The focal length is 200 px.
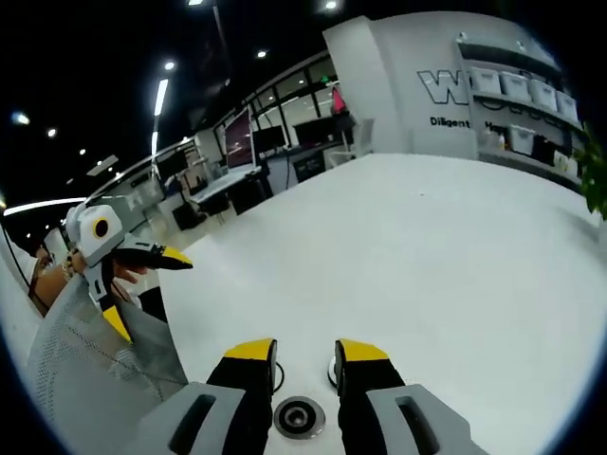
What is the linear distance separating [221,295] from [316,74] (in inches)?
157.29

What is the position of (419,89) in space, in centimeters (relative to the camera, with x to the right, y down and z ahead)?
(127.8, -170.5, 150.6)

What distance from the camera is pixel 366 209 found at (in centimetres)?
44.1

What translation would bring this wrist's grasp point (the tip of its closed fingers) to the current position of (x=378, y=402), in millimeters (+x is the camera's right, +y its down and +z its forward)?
(19, -10, -80)

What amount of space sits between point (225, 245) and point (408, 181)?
556 mm

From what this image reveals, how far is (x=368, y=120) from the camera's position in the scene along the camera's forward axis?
1.777 m

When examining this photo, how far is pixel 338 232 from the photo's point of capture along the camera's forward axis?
0.385 meters

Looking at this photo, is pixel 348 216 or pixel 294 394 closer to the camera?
pixel 294 394

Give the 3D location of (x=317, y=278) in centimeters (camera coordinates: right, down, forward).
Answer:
(1.6, 5.5, 28.9)

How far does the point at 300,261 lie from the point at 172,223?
152.13 inches

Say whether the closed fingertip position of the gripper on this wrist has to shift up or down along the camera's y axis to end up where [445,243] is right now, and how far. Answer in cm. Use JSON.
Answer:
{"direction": "up", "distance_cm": 5.7}

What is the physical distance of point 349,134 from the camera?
2.299 m

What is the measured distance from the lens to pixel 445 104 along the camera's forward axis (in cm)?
144.5

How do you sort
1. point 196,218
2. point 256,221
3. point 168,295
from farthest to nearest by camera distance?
point 196,218
point 256,221
point 168,295

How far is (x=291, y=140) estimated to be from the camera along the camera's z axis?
3960 millimetres

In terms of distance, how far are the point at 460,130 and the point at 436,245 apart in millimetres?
1020

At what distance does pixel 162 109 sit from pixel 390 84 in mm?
3922

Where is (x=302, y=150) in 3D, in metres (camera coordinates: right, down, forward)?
(-0.050, -1.058, 2.185)

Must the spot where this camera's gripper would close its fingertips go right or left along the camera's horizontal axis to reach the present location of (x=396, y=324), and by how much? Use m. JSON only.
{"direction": "right", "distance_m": 0.094}

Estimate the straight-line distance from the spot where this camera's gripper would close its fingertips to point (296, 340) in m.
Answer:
0.095

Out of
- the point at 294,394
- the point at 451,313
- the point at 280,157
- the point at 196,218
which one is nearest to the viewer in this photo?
the point at 294,394

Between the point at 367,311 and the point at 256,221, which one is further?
the point at 256,221

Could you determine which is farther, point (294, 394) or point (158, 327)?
point (158, 327)

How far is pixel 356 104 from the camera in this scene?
194.1 centimetres

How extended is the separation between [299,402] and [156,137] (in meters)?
5.387

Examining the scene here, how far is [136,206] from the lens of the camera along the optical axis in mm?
3727

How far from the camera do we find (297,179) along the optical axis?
2163 millimetres
